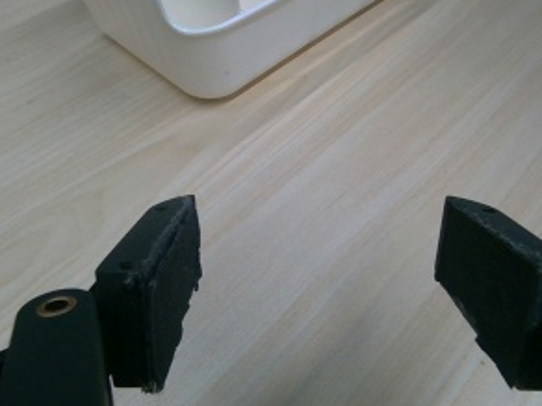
Please determine whether the spot at pixel 301,93 is closer to the camera than the bin seen at 216,32. (yes/no)
no
Say the depth of the spot at pixel 518,369. Measure in m.
about 0.073 m
the depth at the spot at pixel 398,195, in m?
about 0.192 m
